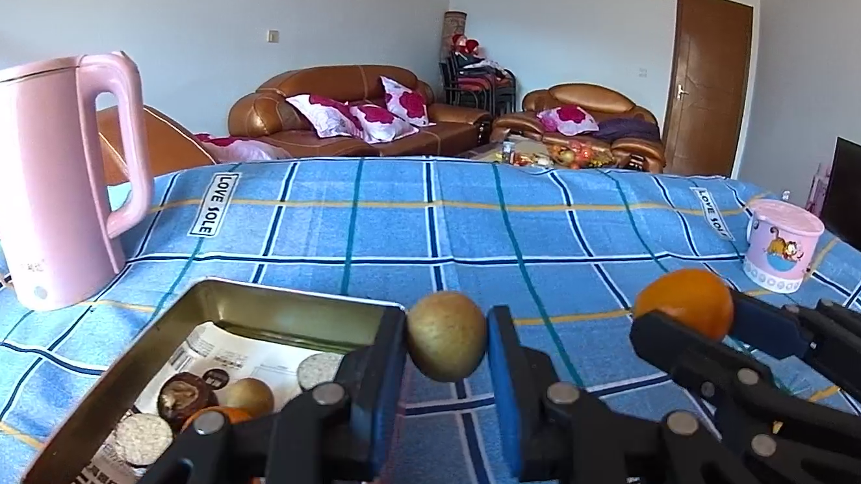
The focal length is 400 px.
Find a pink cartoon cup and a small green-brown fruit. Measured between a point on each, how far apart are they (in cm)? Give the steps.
Pink cartoon cup: pixel (781, 252), depth ~ 32.0 cm
Small green-brown fruit: pixel (446, 336), depth ~ 10.8 cm
Difference in the image plane ~ 36.9 cm
Depth difference = 32.0 - 10.8 = 21.2 cm
Total distance = sqrt(difference in the image plane**2 + depth difference**2) = sqrt(36.9**2 + 21.2**2) = 42.6 cm
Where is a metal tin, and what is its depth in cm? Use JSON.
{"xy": [276, 304], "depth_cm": 23.5}
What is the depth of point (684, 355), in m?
0.105
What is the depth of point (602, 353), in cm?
25.9
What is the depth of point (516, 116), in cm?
351.0
